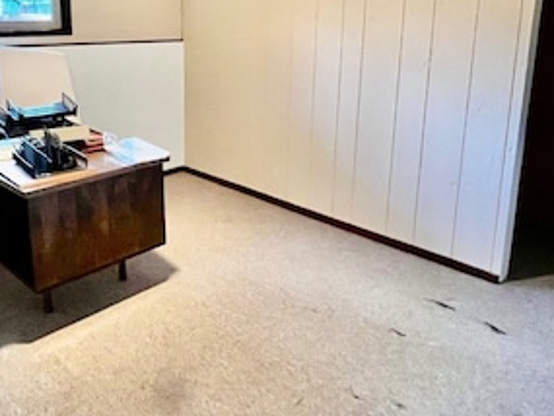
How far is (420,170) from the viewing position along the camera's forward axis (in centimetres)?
310

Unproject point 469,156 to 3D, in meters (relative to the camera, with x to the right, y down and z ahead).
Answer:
(1.02, -0.31, 2.90)

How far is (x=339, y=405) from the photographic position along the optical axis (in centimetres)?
204

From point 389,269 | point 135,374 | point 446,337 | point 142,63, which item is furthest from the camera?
point 142,63

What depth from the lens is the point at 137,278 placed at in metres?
2.73

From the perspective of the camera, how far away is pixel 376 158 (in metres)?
3.26

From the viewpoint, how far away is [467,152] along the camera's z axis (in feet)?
9.50

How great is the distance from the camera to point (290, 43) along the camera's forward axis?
344cm

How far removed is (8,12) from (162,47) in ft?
4.28

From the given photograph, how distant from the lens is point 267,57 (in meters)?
3.60

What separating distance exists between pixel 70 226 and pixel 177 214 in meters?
1.42

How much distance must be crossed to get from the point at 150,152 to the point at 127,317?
811mm

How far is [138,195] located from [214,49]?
193 cm

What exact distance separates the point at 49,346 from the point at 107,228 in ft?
1.86

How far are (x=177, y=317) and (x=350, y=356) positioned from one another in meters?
0.79

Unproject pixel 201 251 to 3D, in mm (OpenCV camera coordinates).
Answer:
(-490, 246, 3105)

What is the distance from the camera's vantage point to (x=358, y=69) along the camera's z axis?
3.16m

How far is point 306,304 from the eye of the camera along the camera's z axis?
2661 millimetres

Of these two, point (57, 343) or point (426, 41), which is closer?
point (57, 343)

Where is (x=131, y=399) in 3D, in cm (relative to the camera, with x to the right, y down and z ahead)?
(-57, 70, 195)

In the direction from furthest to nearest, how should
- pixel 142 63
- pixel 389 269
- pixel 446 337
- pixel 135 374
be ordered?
pixel 142 63 → pixel 389 269 → pixel 446 337 → pixel 135 374

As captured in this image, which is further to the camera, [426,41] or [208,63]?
[208,63]

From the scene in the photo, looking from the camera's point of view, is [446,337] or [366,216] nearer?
[446,337]
